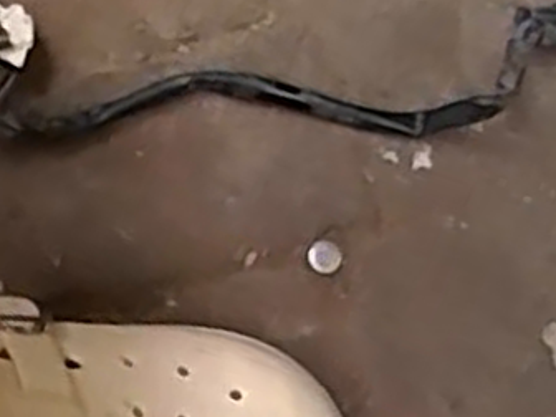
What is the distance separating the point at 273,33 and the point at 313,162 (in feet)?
0.239

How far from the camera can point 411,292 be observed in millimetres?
553

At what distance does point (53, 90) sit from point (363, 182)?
6.23 inches

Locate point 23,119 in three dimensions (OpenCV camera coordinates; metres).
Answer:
(-0.124, -0.043, 0.558)

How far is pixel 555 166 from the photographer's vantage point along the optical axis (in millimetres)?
574

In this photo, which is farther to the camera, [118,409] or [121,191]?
[121,191]

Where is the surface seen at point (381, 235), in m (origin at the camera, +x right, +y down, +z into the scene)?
(0.049, 0.013, 0.561)

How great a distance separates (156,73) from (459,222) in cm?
16.2

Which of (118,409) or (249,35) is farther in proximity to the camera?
(249,35)

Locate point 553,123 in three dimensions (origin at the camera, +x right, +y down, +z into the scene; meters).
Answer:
(0.133, -0.042, 0.580)

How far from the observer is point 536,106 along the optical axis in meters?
0.585

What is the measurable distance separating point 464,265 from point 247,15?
0.164 meters

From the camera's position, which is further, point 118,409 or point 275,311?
point 275,311

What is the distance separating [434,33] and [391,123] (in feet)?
0.182

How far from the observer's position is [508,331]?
1.801 feet

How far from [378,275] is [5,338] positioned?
18.4 centimetres

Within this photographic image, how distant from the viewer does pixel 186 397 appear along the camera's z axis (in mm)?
474

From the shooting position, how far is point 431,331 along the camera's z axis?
54.7cm

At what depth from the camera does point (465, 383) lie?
54.0cm

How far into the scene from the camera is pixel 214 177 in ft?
1.827

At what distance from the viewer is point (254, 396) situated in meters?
0.480
